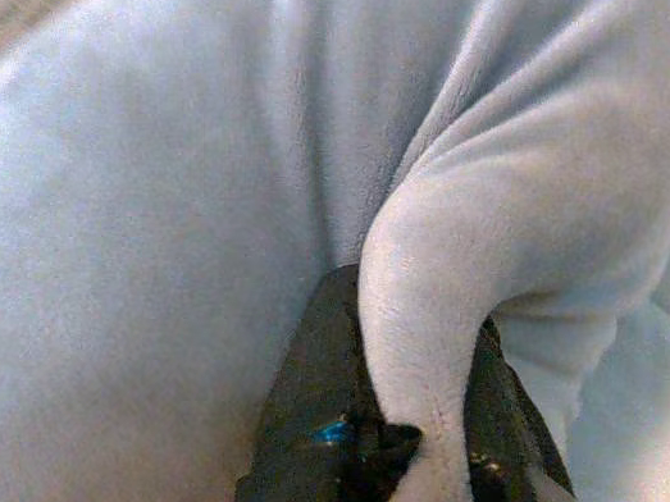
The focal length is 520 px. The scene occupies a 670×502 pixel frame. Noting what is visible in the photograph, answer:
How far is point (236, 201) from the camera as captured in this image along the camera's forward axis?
0.093 metres

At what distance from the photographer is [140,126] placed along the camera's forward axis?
92mm

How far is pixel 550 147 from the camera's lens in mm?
86

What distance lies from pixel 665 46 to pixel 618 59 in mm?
13

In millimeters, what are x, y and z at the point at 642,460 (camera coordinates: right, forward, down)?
(100, 168, 69)

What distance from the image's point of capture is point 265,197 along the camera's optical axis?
0.312ft

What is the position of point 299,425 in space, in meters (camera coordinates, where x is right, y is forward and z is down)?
(-0.004, 0.061, 0.020)

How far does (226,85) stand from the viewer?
0.098 metres

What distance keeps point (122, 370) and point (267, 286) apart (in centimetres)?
2.6

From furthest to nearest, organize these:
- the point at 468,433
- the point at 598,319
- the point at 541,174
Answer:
the point at 598,319 > the point at 541,174 > the point at 468,433

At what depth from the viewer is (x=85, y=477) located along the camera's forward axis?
70mm

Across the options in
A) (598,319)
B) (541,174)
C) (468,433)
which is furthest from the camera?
(598,319)

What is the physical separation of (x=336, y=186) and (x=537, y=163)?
0.035 metres

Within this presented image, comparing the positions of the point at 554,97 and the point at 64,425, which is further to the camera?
the point at 554,97

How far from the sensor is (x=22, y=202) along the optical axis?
0.273 ft

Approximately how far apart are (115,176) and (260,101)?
0.097 ft

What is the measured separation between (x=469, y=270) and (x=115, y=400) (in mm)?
52

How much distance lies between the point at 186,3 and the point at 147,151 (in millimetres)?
32

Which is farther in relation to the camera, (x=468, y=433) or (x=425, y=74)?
(x=425, y=74)

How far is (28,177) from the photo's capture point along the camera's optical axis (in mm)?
85

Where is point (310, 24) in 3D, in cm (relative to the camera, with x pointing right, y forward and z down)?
(-0.5, 10.1, -4.3)

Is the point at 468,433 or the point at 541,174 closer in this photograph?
the point at 468,433

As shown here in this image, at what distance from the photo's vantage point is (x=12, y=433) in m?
0.069
